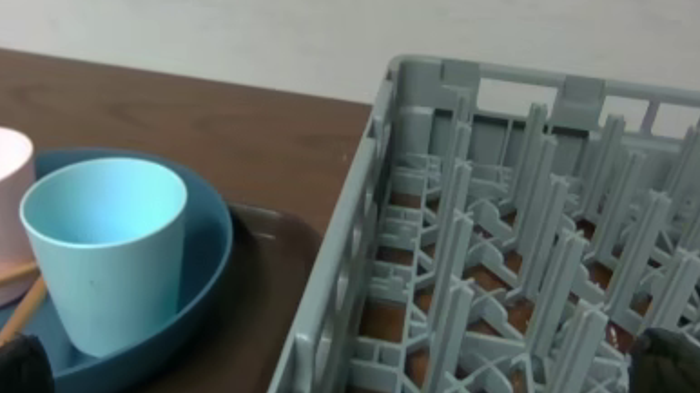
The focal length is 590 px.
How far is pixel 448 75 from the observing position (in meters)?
0.455

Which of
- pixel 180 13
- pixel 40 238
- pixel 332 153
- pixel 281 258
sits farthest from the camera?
pixel 180 13

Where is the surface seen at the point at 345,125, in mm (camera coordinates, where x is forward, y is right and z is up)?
(567, -5, 69)

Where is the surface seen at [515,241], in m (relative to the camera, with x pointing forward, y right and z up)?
(0.399, 0.111, -0.030)

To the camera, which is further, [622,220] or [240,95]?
[240,95]

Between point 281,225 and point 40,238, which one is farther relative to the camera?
point 281,225

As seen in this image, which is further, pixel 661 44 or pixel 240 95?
pixel 240 95

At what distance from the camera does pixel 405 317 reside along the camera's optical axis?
0.341m

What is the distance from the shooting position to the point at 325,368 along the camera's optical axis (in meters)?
0.227

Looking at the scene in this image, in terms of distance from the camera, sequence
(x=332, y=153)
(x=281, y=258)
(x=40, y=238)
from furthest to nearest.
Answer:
(x=332, y=153)
(x=281, y=258)
(x=40, y=238)

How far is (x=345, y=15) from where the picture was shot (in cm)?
56.9

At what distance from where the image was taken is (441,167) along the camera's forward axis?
0.472 meters

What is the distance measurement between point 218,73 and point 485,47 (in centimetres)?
28.1

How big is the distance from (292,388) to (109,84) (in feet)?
1.658

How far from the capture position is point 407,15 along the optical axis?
0.558 m

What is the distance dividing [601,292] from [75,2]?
0.585m

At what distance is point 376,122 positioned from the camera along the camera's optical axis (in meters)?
0.353

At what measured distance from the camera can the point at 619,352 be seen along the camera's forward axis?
339mm

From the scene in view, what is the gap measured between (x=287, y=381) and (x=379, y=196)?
0.207m

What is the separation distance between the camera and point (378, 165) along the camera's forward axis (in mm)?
349

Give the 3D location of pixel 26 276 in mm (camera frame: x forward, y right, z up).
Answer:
(307, -172, -42)

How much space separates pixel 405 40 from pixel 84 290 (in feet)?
1.328

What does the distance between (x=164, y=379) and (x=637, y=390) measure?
25.3 cm
